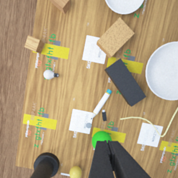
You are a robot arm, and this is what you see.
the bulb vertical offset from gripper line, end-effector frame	75 millimetres up.
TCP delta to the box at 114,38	62 millimetres to the right; 183 millimetres up; 259 millimetres forward.
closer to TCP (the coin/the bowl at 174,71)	The coin.
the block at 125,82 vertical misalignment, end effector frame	51 millimetres up.
